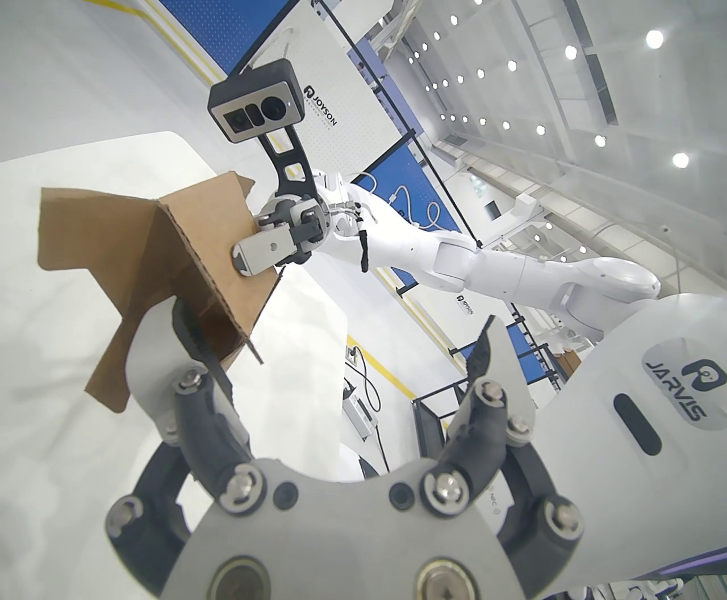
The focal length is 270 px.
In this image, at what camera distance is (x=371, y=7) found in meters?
3.182

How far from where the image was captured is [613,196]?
12.752 ft

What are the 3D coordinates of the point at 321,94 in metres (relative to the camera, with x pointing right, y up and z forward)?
(-0.241, 1.920, 2.410)

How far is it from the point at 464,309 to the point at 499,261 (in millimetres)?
3556

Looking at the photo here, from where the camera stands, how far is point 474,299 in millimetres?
3639

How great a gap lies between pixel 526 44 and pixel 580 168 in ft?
6.856

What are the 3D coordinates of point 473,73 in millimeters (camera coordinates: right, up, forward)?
(2358, 4307, 4808)

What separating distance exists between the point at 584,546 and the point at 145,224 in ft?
1.717

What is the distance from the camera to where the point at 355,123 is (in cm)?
252.0

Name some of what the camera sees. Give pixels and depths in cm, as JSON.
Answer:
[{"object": "carton", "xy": [142, 256], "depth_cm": 11.9}, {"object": "white table", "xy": [58, 448], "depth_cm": 19.8}]

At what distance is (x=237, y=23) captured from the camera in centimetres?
213.3

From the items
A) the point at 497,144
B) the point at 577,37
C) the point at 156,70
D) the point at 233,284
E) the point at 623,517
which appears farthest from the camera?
the point at 497,144

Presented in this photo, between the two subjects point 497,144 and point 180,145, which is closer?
point 180,145

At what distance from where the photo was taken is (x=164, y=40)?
2.018 m

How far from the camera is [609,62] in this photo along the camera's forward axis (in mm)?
2756

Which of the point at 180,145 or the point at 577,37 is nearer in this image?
the point at 180,145

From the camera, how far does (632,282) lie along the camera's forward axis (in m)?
0.381

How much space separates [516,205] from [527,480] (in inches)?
252.15
